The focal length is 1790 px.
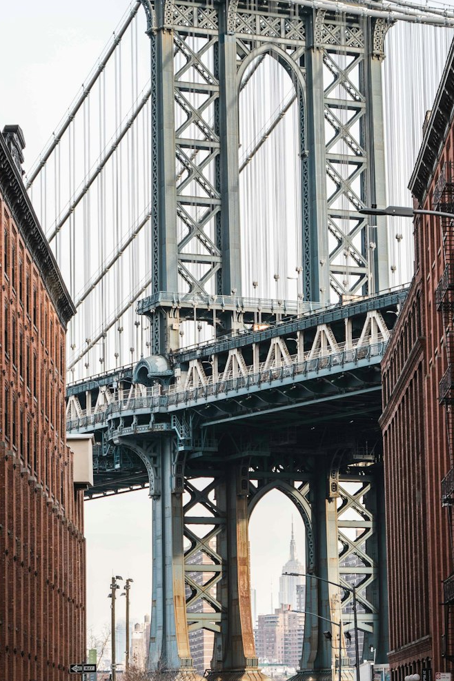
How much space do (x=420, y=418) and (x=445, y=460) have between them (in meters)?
13.3

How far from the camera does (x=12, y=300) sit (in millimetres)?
69672

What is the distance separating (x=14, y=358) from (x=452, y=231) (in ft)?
68.9

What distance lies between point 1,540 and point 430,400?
1696 cm

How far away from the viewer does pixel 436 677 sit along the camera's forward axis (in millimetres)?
54460

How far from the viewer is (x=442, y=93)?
2262 inches

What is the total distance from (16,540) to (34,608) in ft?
23.9

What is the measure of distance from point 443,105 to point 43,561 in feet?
101

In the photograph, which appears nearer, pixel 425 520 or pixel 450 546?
pixel 450 546

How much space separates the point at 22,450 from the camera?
7204 centimetres

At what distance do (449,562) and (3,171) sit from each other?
2115 cm

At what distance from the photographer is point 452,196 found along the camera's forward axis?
182 feet

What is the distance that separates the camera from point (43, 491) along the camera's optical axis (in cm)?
7980

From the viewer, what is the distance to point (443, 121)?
60008mm

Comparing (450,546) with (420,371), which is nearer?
(450,546)

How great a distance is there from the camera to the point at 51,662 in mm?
79688

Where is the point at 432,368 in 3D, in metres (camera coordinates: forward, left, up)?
(66.13, -7.60, -1.03)

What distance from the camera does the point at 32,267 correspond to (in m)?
78.7

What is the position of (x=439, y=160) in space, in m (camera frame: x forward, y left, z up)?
(62.58, -7.42, 6.28)

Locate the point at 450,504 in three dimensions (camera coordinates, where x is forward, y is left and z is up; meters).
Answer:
(57.76, -7.23, -5.31)

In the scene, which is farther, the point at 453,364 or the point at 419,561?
the point at 419,561
